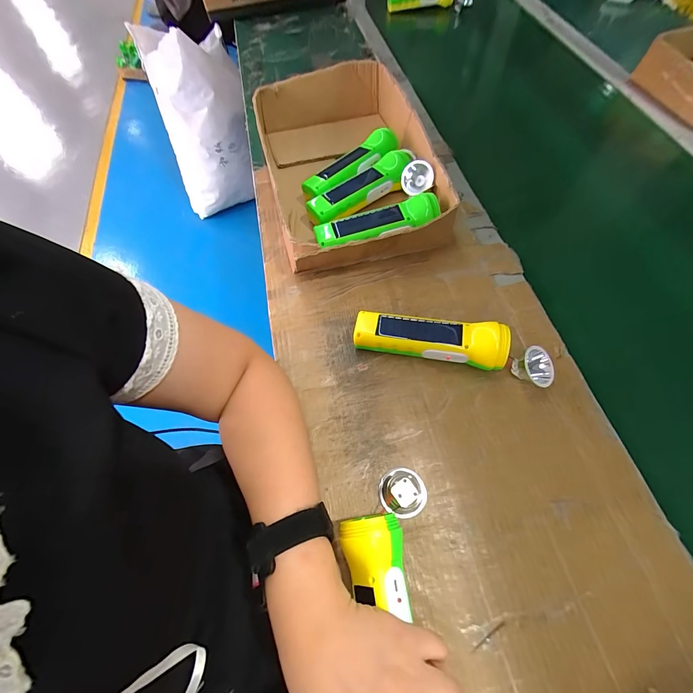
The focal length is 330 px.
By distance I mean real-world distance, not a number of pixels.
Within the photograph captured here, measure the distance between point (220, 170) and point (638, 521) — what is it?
1587 millimetres

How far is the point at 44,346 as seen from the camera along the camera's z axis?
14.9 cm

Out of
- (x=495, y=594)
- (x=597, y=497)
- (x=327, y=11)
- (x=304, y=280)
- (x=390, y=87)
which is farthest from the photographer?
(x=327, y=11)

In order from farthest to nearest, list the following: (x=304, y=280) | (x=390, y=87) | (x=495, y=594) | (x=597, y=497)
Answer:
(x=390, y=87), (x=304, y=280), (x=597, y=497), (x=495, y=594)

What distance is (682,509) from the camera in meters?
0.981

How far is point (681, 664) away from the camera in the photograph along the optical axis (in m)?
0.255

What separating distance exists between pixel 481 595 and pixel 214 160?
1545 mm

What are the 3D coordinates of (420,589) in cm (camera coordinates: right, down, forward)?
(6.4, 21.0, 28.3)

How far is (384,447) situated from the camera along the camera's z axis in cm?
33.8

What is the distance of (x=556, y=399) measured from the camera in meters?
0.357

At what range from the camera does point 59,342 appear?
0.495ft

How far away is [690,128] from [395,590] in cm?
88.9

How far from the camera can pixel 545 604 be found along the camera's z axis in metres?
0.276

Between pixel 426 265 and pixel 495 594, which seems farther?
pixel 426 265

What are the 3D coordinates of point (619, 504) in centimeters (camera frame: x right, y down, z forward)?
(25.9, 14.9, 31.0)

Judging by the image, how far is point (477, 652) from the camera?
10.34 inches

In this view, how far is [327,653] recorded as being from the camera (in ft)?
0.667

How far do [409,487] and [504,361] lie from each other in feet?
0.538

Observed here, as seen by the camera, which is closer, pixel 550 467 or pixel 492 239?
pixel 550 467

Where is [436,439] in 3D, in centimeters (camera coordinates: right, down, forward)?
(9.4, 9.7, 34.2)

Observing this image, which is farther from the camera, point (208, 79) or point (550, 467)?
point (208, 79)

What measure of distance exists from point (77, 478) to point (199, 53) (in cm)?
150.3

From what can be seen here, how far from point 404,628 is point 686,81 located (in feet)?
3.018
